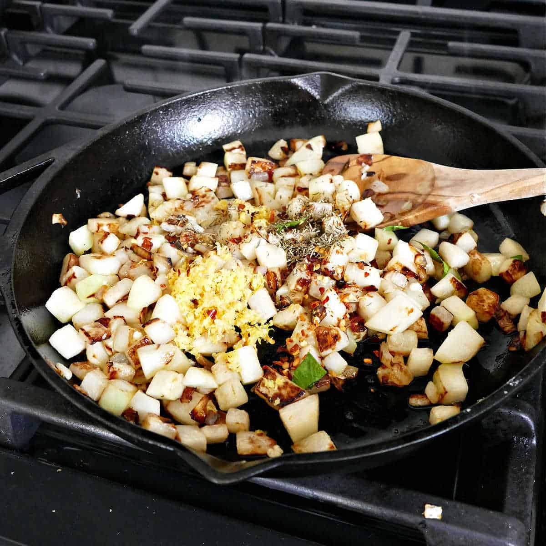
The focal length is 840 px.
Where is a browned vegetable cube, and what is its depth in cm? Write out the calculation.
Location: (276, 389)
Opposite edges: (258, 381), (302, 397)
Size in pixels = sqrt((302 - 258)^2 + (397 - 381)^2) = 47 px
Actual size: about 2.4 cm
Depth = focal length * actual size / size in pixels = 840 * 2.4 / 47 = 42.9 cm
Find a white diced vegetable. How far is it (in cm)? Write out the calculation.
Location: (395, 315)
Opposite edges: (368, 328), (417, 305)
Size in pixels = sqrt((417 - 368)^2 + (328 - 305)^2) = 54 px
Actual size: about 2.9 cm
Depth = focal length * actual size / size in pixels = 840 * 2.9 / 54 = 45.1 cm
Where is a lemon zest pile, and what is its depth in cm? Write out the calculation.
Location: (218, 298)
Opposite edges: (184, 260), (254, 346)
Size in pixels = sqrt((254 - 184)^2 + (346 - 260)^2) = 111 px
Actual size: about 6.1 cm
Depth = focal length * actual size / size in pixels = 840 * 6.1 / 111 = 46.2 cm
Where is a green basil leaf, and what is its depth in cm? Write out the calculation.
Location: (308, 371)
Opposite edges: (298, 386), (316, 360)
Size in pixels = sqrt((316 - 298)^2 + (386 - 360)^2) = 32 px
Actual size: about 1.7 cm
Depth = focal length * actual size / size in pixels = 840 * 1.7 / 32 = 44.6 cm
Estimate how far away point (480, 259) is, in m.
0.491
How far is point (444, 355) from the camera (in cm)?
44.9
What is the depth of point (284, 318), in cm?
47.0
